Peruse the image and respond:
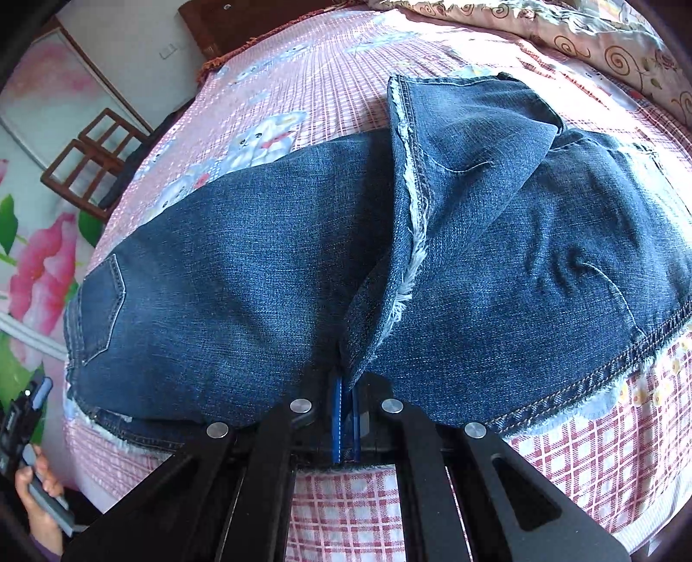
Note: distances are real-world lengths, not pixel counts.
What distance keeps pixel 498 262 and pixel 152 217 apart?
438mm

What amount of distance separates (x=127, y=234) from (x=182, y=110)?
4.207 feet

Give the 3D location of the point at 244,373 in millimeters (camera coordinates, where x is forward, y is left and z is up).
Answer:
(132, 55, -45)

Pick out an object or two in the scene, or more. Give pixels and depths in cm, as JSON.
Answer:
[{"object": "jeans", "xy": [216, 281], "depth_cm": 15.6}]

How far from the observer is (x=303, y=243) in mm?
151

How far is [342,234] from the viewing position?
145 mm

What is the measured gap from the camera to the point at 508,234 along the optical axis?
12.5 cm

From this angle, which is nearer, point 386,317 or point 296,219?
point 386,317

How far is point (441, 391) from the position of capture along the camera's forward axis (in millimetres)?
107

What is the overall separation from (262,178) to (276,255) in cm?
6.3

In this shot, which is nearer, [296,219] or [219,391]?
[219,391]

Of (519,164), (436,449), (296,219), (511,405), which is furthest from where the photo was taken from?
(296,219)

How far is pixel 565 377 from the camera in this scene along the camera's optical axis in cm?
8.5

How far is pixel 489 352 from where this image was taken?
10.5 cm

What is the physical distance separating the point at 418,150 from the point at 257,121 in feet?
1.008

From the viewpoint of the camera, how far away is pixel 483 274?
4.77 inches

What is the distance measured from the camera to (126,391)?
15.0 cm

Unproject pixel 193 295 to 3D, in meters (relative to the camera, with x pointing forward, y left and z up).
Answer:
(0.165, 0.107, -0.004)
